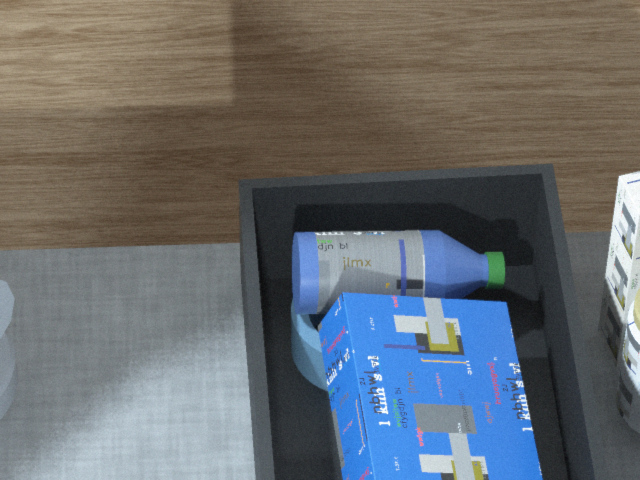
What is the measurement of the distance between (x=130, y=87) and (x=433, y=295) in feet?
1.898

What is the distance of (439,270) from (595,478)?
0.239 metres

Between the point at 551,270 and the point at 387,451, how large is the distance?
0.242 metres

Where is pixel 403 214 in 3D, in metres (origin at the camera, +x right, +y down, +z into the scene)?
(0.070, -0.021, 2.237)

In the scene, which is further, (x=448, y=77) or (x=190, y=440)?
(x=448, y=77)

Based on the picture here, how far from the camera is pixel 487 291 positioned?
2280 mm

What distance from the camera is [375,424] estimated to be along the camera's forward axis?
80.64 inches

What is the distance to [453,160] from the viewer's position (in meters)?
2.735

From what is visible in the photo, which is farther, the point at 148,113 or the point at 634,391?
the point at 148,113

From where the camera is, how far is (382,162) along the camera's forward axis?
8.962 feet

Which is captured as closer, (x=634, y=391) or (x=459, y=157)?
(x=634, y=391)

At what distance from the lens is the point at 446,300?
2135 mm

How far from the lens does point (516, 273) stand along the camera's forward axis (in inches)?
90.29

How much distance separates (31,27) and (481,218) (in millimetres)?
549

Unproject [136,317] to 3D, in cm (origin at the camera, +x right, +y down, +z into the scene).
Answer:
(-15.5, 6.5, 226.3)

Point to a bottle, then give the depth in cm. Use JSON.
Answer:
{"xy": [387, 267], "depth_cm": 215.2}

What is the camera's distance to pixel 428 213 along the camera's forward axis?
2238 mm

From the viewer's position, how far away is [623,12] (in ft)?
8.482
